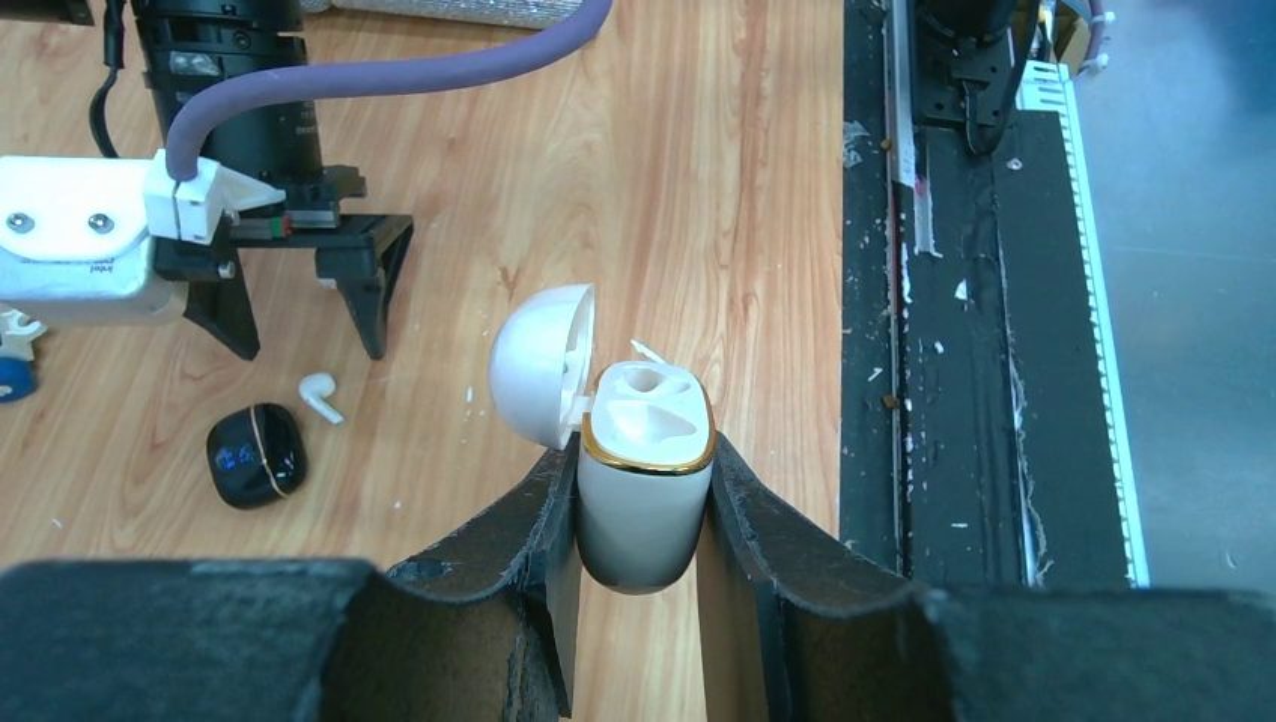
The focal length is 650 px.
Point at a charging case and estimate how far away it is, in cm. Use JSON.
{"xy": [640, 417], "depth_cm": 10.7}
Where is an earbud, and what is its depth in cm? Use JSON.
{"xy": [316, 387], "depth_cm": 35.7}
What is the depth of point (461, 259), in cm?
40.0
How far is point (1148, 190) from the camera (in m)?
0.44
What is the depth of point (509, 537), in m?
0.09
